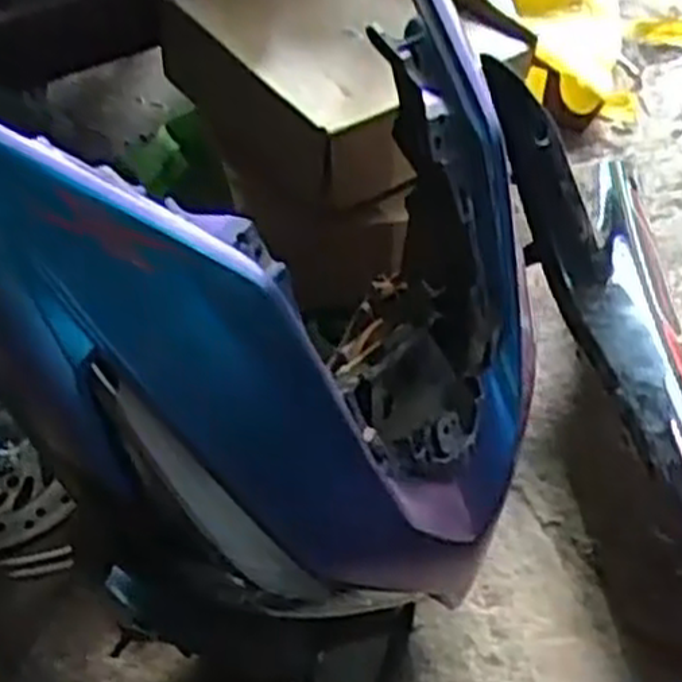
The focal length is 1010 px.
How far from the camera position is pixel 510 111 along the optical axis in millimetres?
892

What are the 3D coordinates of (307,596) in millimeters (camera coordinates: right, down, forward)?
(-21, 159, 632)

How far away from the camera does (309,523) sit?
608 millimetres

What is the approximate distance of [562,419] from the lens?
35.51 inches

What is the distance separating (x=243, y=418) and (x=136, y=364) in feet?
0.238

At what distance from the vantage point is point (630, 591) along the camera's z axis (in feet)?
2.663

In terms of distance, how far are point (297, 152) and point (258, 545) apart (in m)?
0.391

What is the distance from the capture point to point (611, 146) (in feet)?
3.798

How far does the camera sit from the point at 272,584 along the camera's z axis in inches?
24.44

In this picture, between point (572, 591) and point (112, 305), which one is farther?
point (572, 591)

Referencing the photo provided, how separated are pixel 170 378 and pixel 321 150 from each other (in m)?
0.370

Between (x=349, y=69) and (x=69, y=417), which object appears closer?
(x=69, y=417)

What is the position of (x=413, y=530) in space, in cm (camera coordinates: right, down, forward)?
(4.6, 12.1, 65.1)

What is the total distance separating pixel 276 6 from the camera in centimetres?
96.3

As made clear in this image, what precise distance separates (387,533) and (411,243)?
276 mm

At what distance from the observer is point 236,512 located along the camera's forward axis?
59.3 cm

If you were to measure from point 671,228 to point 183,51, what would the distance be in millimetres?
541

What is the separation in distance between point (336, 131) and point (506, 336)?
9.60 inches

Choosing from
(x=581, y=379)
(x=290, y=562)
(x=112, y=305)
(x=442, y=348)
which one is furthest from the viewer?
(x=581, y=379)

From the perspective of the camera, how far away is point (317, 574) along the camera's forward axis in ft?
2.036

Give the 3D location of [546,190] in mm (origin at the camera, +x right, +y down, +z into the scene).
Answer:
(184, -135, 908)

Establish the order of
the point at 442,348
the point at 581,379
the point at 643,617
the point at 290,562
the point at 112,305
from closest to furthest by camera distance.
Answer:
the point at 112,305 < the point at 290,562 < the point at 442,348 < the point at 643,617 < the point at 581,379

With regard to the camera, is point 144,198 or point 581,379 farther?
point 581,379
